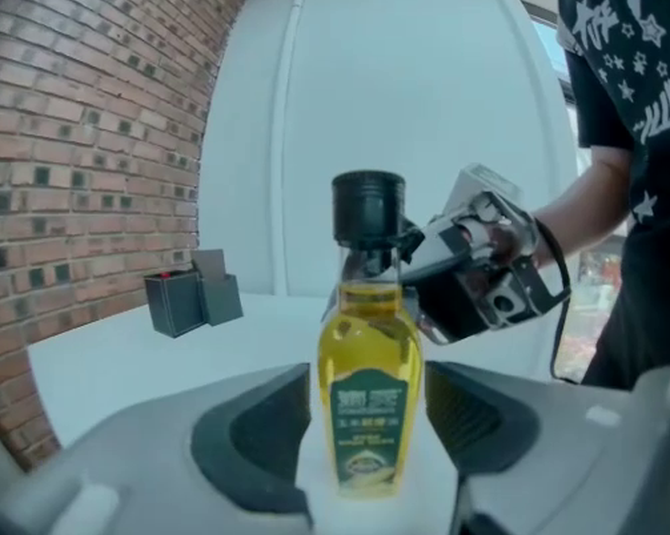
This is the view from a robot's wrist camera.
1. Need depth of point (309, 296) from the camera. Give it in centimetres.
Approx. 64.5 cm.
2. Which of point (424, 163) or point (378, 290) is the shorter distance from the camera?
Point (378, 290).
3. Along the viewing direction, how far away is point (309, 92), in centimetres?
Approx. 55.6 cm.
